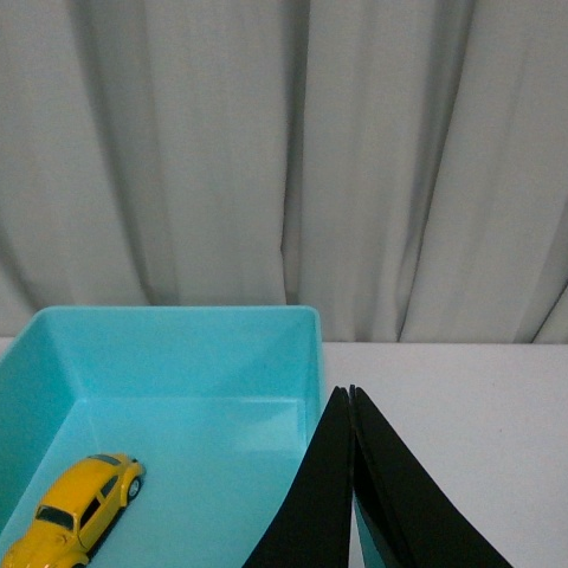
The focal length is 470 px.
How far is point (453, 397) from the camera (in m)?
0.461
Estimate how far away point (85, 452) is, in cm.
40.1
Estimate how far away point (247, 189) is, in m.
0.417
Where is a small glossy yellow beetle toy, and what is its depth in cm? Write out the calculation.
Location: (75, 512)
Edge pixels: (44, 496), (103, 538)
Size in pixels = √((103 − 44)² + (538 − 496)²) = 72 px
Actual size ≈ 4.9 cm
Distance from the camera = focal length × actual size / size in pixels = 470 × 4.9 / 72 = 32.0 cm
